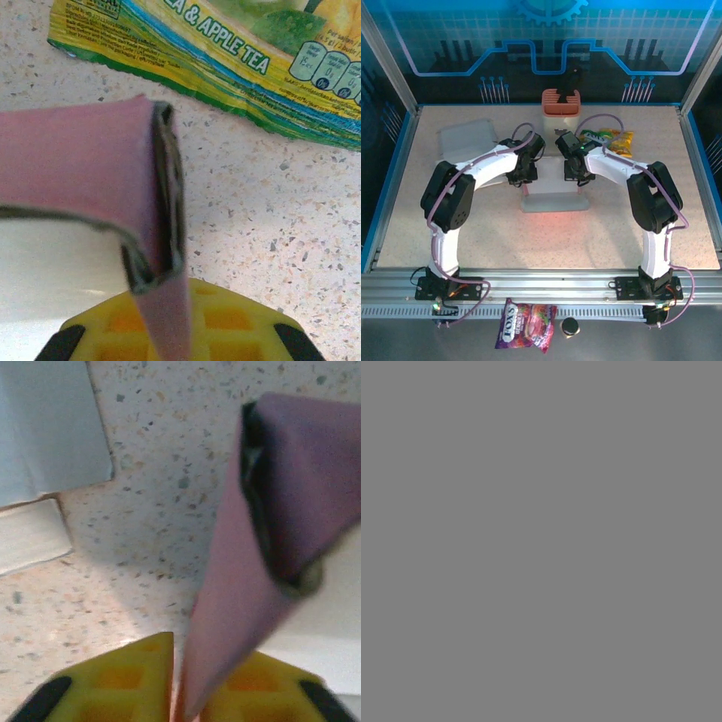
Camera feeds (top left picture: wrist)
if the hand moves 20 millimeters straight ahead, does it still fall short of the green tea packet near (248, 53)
yes
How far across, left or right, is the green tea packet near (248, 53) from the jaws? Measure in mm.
right: 25 millimeters
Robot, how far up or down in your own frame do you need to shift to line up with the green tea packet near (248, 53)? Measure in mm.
up: 68 millimeters
